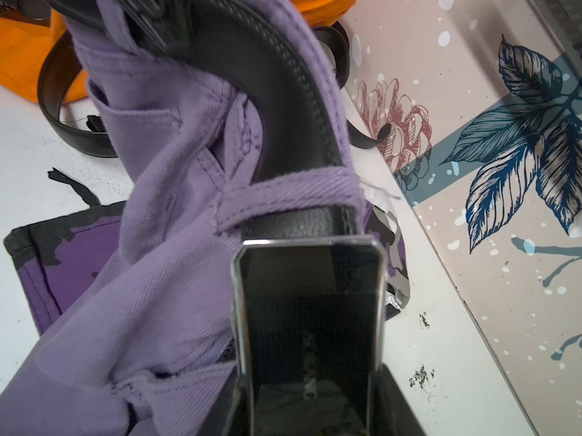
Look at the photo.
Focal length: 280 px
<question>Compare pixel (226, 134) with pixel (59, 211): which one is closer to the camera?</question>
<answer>pixel (226, 134)</answer>
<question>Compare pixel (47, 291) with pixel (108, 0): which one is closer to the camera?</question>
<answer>pixel (108, 0)</answer>
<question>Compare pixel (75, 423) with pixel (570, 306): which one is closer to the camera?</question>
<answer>pixel (75, 423)</answer>
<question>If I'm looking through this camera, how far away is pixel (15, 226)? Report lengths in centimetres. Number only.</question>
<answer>27.2</answer>
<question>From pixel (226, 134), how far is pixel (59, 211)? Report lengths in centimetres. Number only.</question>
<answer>25.9</answer>
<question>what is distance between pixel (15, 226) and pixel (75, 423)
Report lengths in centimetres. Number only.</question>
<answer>17.3</answer>
